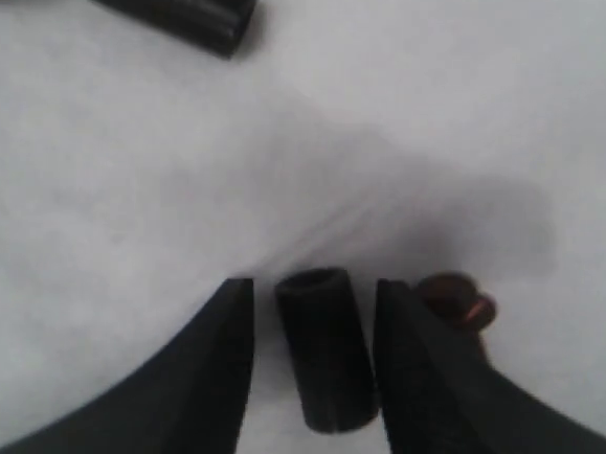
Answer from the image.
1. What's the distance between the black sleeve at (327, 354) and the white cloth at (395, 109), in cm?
about 6 cm
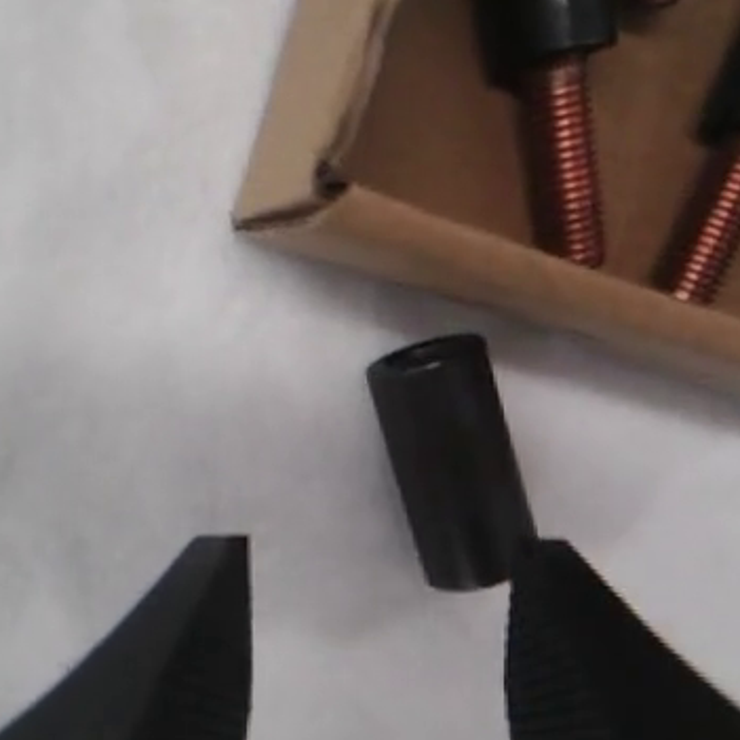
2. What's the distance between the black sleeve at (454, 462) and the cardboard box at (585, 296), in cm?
about 4 cm
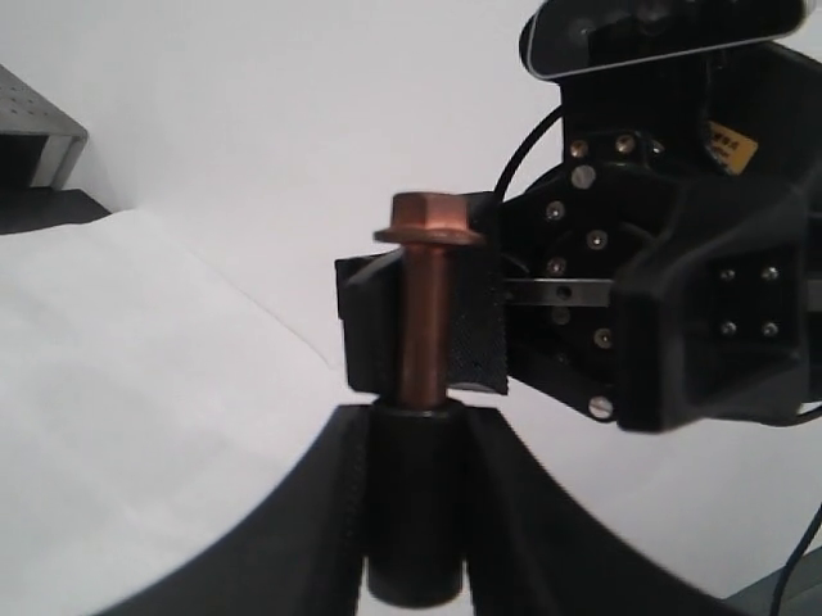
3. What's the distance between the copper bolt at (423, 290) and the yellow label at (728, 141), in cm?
about 10 cm
